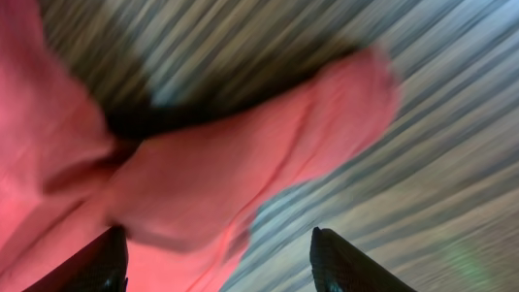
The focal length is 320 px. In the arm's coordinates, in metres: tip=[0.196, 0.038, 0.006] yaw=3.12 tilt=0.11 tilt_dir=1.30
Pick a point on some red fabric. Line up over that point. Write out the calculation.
Red fabric: pixel (22, 196)
Where the gripper would land: (226, 220)
Error right in the image: about -0.065 m
Error up in the image: about 0.009 m
Image right, in the arm's axes = (cos(yaw), sin(yaw)) = (cos(3.12), sin(3.12)) = (-1.000, 0.022)
Image up, in the arm's axes = (-sin(yaw), cos(yaw)) = (-0.022, -1.000)
Move = error right * image right + error up * image up = -0.065 * (-1.000, 0.022) + 0.009 * (-0.022, -1.000) = (0.065, -0.010) m
Target = tip + move = (0.196, 0.038) + (0.065, -0.010) = (0.261, 0.028) m
Distance to move = sqrt(0.065^2 + (-0.010)^2) = 0.066 m
Already lined up (within 0.02 m)? 0.066 >= 0.02, so no
